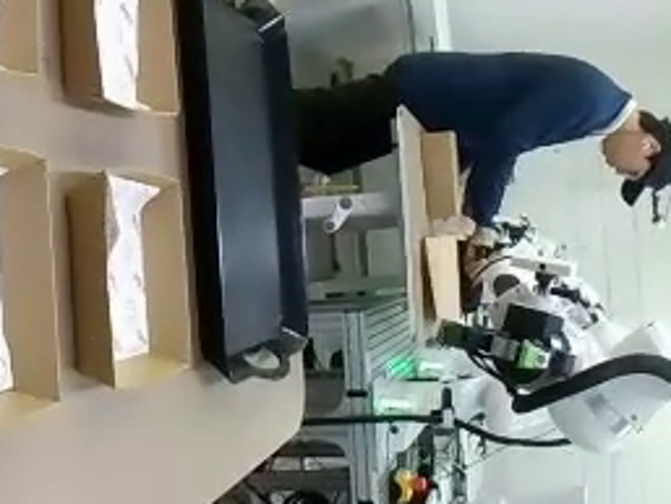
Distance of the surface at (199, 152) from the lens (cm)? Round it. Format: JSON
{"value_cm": 82}

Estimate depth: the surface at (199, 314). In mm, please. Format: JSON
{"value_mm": 825}

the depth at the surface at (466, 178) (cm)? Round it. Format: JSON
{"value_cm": 260}

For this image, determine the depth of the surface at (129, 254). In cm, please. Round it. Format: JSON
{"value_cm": 69}

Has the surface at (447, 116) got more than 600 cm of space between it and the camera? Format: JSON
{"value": false}

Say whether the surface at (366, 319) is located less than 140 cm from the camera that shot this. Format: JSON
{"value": false}

